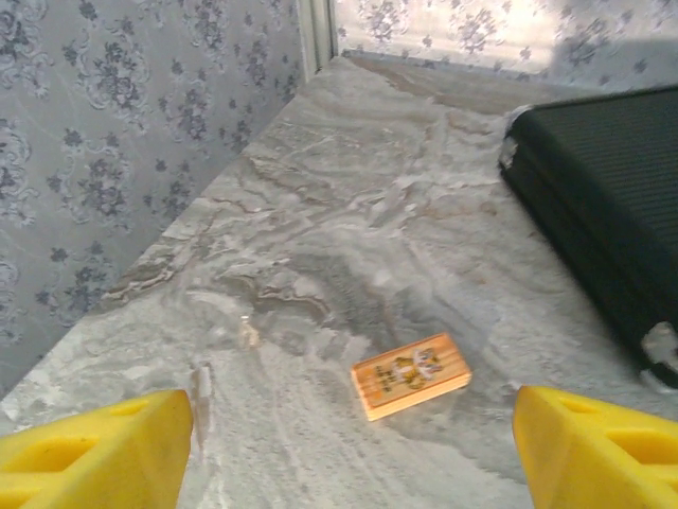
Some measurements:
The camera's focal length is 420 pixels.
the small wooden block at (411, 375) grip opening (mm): 30
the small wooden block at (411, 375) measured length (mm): 61
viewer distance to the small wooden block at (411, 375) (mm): 225
